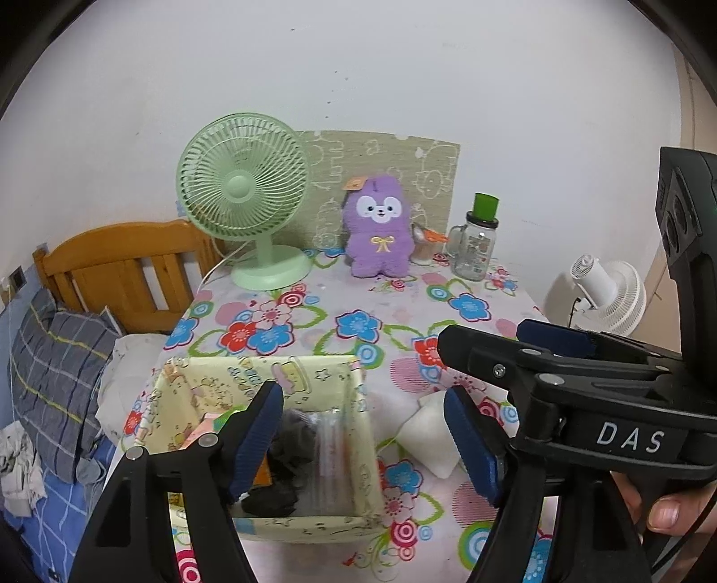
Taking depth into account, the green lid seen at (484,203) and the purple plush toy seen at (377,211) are twenty-two centimetres apart.
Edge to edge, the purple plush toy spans thirteen centimetres.
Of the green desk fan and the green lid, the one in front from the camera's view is the green desk fan.
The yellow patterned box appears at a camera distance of twenty-five centimetres.
